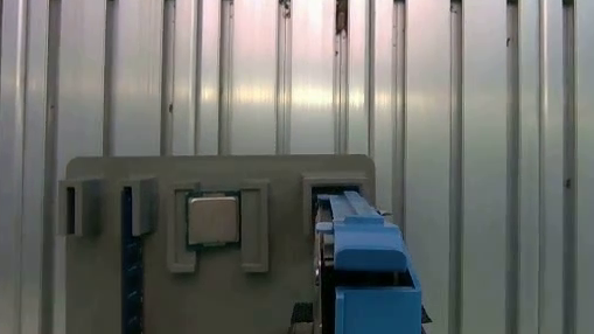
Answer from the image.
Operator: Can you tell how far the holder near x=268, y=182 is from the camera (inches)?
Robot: About 12.0in.
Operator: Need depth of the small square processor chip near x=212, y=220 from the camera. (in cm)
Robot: About 29.8cm.
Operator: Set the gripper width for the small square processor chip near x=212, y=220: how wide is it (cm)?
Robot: About 3.2cm.
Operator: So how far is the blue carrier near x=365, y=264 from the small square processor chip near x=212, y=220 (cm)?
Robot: About 20.3cm.
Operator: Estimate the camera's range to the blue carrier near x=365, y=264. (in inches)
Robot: About 4.5in.
